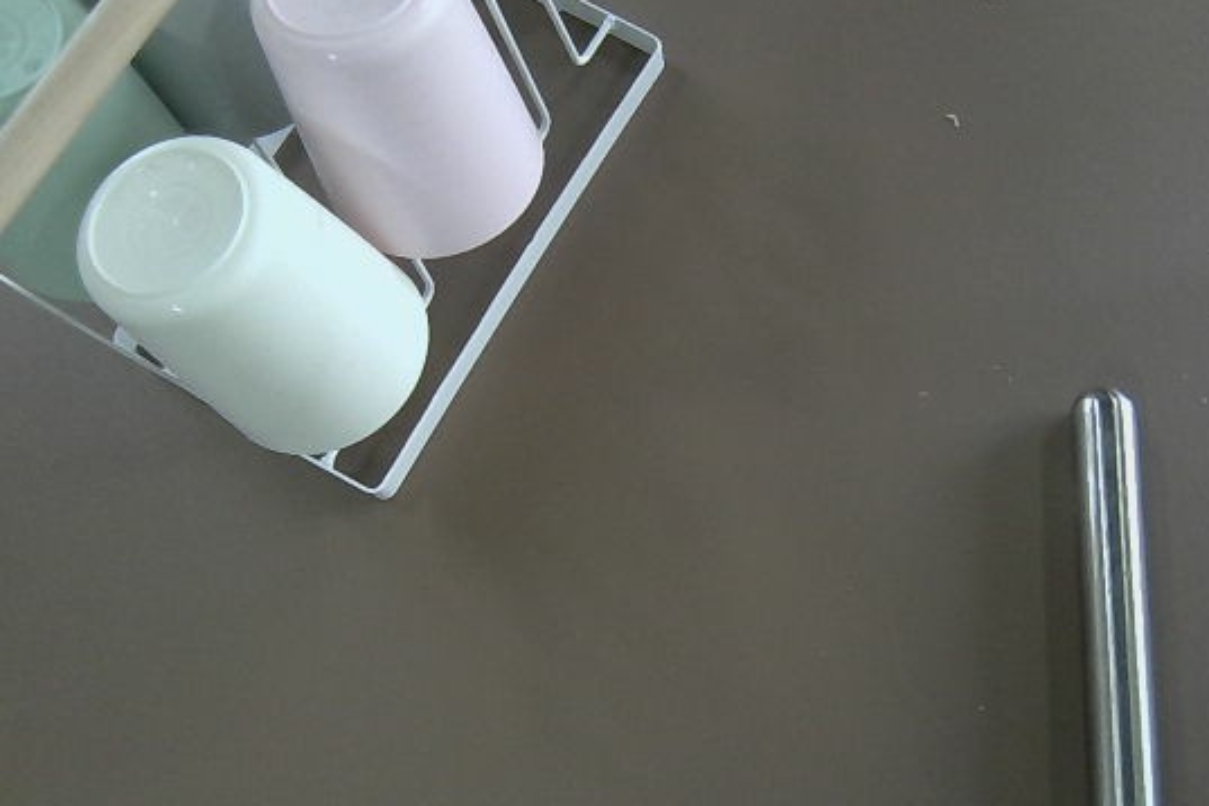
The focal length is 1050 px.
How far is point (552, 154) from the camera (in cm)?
45.3
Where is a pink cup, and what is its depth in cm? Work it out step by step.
Location: (413, 118)
Edges: (297, 128), (491, 42)
Size in the image = sqrt((491 - 297)^2 + (128 - 42)^2) = 212 px
Actual size: about 6.3 cm
Distance = focal length * actual size / size in the image = 1050 * 6.3 / 212 = 31.2 cm
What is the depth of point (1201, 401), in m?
0.421
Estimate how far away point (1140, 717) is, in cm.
37.6
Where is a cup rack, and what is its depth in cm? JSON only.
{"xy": [622, 57], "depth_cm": 46.3}
